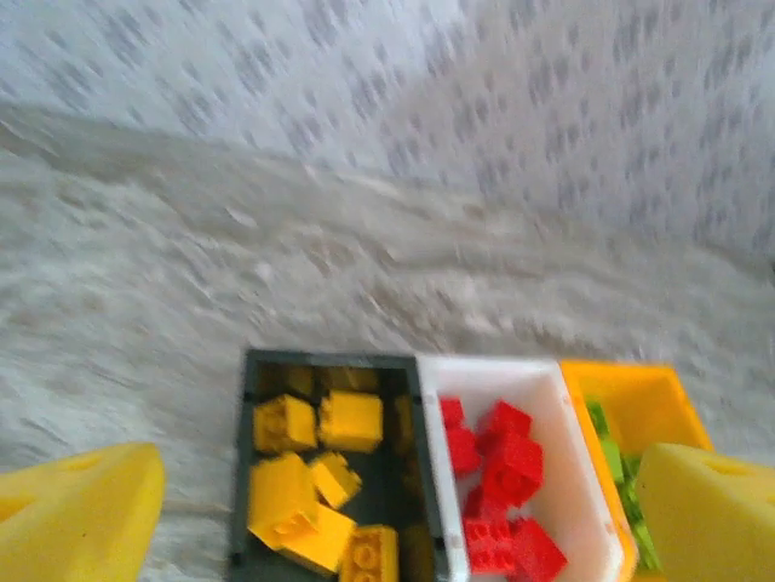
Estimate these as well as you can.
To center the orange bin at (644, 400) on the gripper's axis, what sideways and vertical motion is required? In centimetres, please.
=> Right: 22.4 cm, then down: 20.2 cm.
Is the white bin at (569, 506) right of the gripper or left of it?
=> Right.
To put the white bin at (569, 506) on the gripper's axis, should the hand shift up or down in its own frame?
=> Down.
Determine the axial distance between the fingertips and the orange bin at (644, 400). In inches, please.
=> 10.9 in.
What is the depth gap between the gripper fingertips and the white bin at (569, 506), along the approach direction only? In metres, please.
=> 0.172 m.
